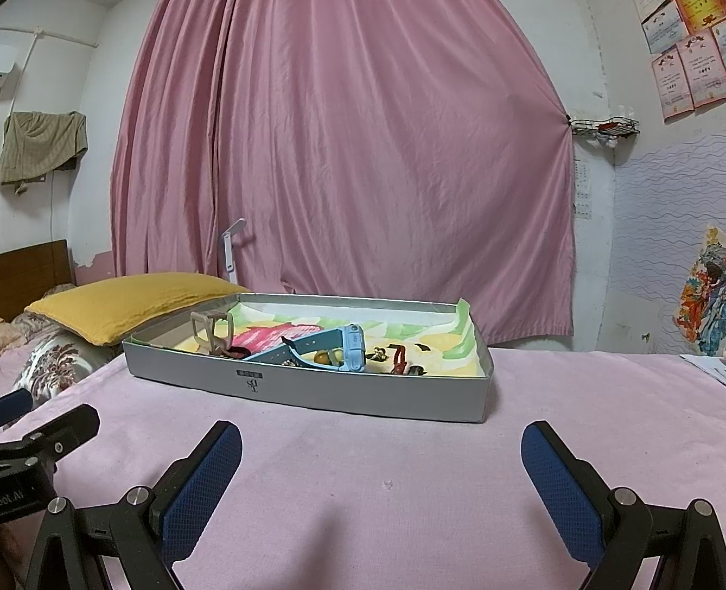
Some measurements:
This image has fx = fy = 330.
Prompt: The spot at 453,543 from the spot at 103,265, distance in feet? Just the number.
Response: 8.2

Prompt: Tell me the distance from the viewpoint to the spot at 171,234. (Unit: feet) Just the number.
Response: 5.2

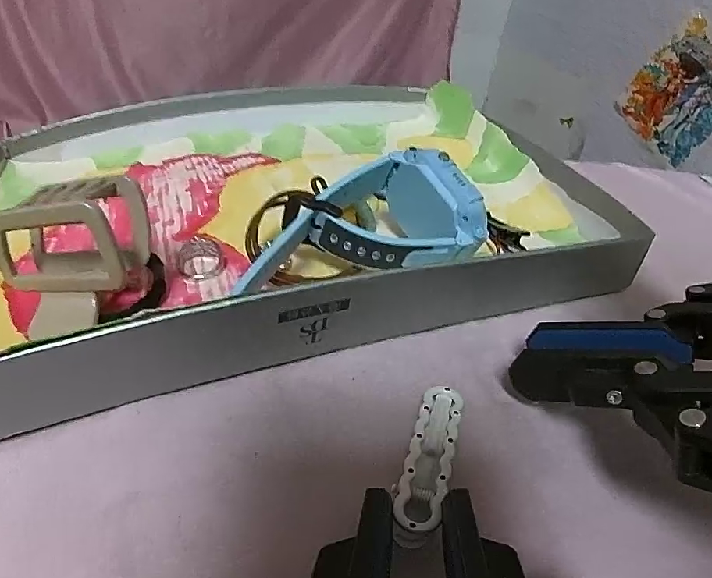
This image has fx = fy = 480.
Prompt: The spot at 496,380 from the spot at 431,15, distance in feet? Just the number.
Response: 4.5

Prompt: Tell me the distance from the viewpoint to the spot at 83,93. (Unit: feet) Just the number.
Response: 3.4

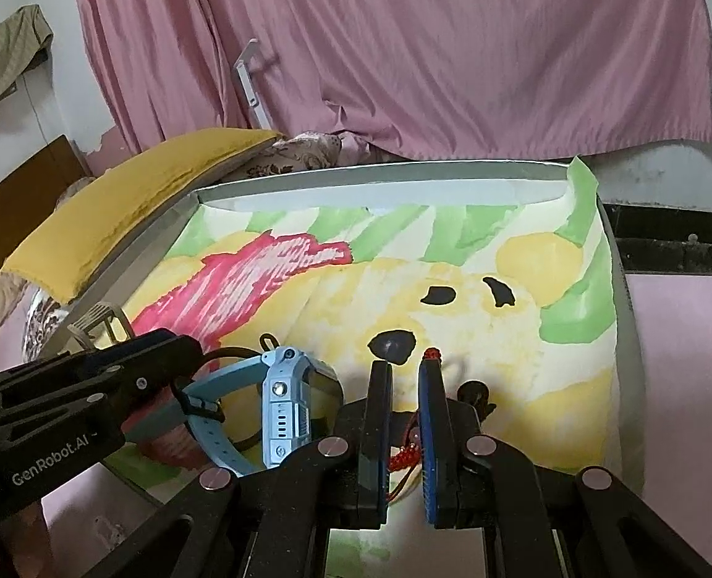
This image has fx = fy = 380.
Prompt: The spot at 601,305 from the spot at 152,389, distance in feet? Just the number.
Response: 0.7

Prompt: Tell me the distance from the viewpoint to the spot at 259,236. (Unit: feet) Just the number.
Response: 1.0

